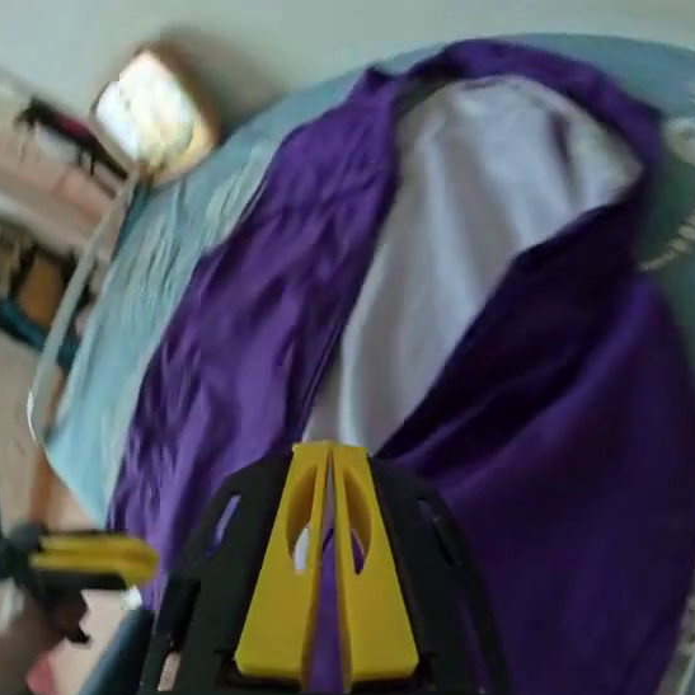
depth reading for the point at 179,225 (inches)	29.9
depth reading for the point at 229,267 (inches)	20.5
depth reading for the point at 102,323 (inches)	32.7
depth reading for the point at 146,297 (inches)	27.7
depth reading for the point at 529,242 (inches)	11.8
